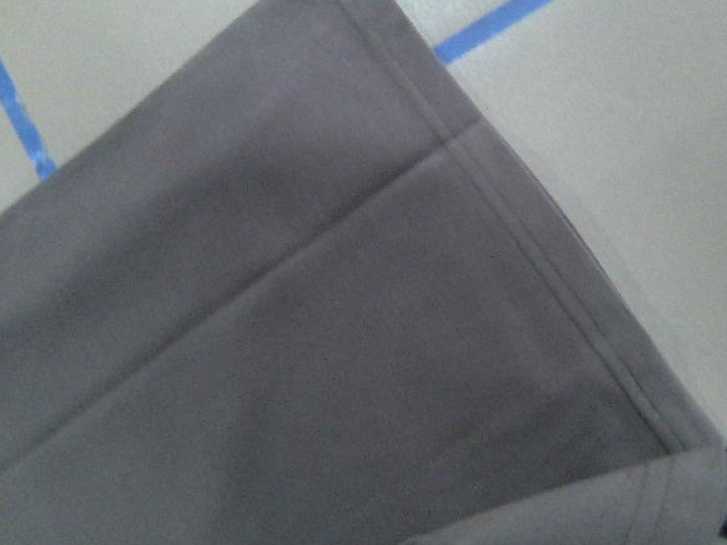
Estimate the distance from the camera to the point at (72, 409). (in mm)
=> around 266 millimetres
What's the 3D distance the point at (715, 399) to the point at (299, 29)? (in mm)
=> around 233 millimetres
Is the point at (715, 399) farther from the camera than the point at (299, 29), or is it the other way around?
=> the point at (299, 29)
Checking: how far is the point at (251, 387) from the point at (364, 174)? (in mm)
=> around 104 millimetres
Depth to the point at (364, 174), please. (in mm)
=> around 251 millimetres
